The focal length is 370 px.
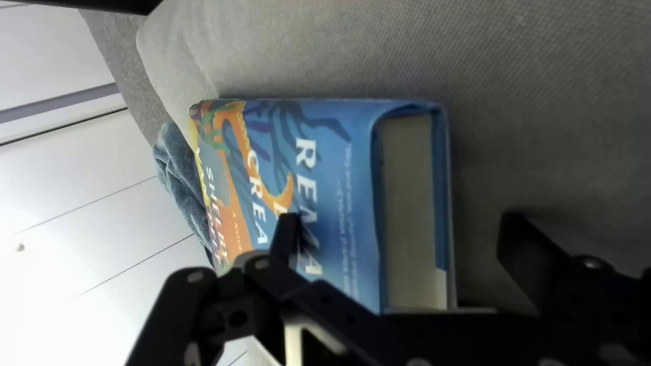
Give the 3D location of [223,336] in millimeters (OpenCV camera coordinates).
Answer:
(-32, 46, 113)

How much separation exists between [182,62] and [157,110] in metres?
0.700

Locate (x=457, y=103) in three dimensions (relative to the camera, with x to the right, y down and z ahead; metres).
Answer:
(0.045, -0.028, 0.130)

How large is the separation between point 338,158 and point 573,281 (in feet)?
0.242

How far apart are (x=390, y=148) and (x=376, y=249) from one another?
0.105 feet

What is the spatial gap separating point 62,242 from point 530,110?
2218mm

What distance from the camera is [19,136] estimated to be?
5.750 feet

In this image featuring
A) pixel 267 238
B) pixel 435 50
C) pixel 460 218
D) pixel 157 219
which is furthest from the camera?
pixel 157 219

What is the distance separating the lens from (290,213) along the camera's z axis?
152 millimetres

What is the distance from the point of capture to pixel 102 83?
76.85 inches

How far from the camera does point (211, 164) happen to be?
260 mm

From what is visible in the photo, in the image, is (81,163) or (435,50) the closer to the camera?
(435,50)

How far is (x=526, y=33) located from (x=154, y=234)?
2253 millimetres

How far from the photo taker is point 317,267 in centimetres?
14.8

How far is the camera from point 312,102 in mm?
147

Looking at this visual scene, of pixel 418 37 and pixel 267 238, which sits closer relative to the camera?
pixel 418 37

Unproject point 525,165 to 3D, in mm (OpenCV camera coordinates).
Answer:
(66, -6, 125)

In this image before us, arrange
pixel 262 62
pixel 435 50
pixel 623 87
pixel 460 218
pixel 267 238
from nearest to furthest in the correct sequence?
1. pixel 623 87
2. pixel 435 50
3. pixel 460 218
4. pixel 267 238
5. pixel 262 62

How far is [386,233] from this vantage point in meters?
0.120

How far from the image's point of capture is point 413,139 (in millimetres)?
119

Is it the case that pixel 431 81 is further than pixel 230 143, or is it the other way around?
pixel 230 143

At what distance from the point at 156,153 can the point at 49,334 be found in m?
1.593

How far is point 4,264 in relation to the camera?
5.591 ft
